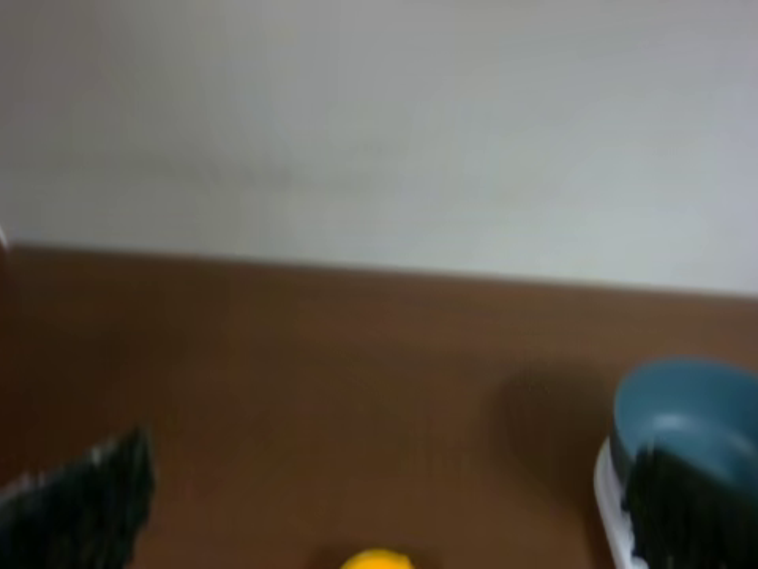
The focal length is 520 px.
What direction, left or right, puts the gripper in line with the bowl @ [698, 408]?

right

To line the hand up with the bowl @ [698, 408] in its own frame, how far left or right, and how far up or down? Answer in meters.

0.261 right, 0.219 down

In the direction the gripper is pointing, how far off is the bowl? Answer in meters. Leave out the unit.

0.281

